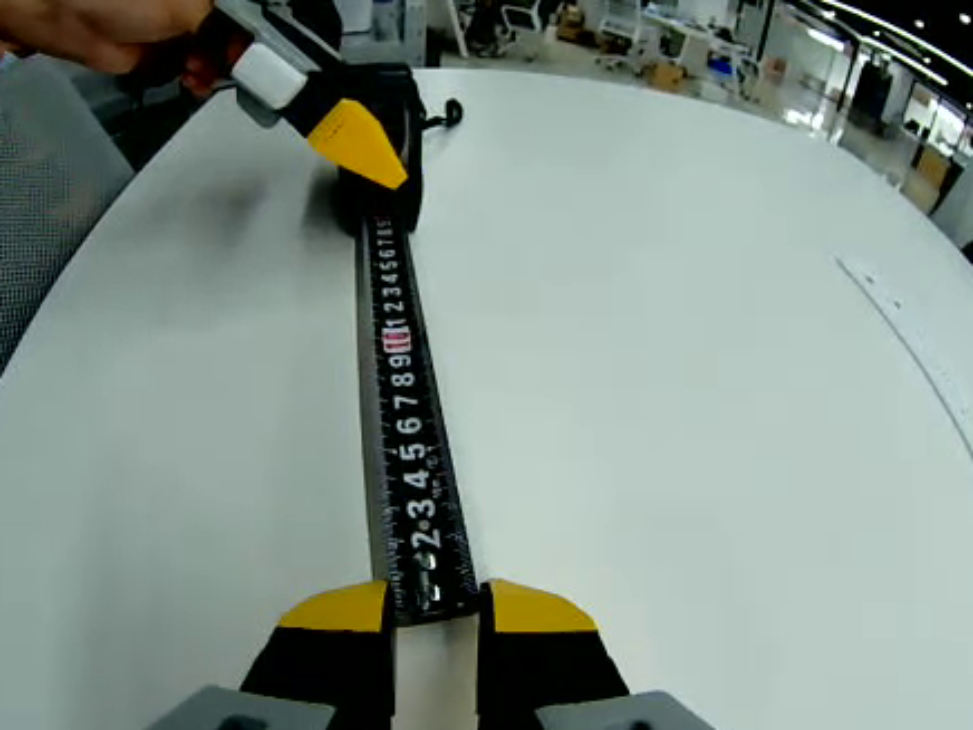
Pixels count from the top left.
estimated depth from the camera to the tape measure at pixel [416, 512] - 5 in
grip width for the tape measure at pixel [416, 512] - 1 in
